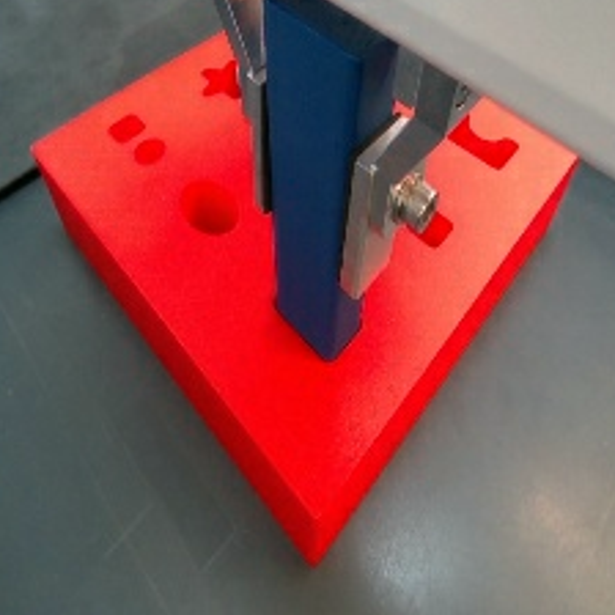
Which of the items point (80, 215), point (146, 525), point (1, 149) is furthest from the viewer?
point (1, 149)

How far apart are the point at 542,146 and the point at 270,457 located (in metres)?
0.200

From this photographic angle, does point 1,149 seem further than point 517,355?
Yes

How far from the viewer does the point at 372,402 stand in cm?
16.7

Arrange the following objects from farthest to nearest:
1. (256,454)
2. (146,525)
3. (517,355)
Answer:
(517,355)
(146,525)
(256,454)

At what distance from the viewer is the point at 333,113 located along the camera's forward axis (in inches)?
4.08

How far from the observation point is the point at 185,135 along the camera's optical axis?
246 mm

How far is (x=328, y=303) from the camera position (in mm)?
147

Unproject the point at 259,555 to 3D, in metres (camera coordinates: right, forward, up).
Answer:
(-0.021, 0.186, -0.081)

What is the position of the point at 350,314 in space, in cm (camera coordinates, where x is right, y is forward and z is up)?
(1.6, 16.1, -0.2)

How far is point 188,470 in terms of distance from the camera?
0.203 meters

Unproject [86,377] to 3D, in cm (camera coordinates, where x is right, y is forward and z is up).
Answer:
(-12.0, 22.7, -2.8)

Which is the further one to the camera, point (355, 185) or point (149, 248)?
point (149, 248)

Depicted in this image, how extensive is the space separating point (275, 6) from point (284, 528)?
154mm

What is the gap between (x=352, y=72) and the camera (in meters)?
0.095

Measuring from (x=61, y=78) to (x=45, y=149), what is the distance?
0.330 feet

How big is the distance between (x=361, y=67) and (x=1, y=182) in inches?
11.81

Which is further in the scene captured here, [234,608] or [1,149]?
[1,149]

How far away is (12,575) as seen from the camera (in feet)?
0.586

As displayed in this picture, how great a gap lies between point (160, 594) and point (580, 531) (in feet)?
0.609

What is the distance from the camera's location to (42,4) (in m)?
0.304

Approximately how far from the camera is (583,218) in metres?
0.295

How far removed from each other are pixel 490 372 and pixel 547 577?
78 mm
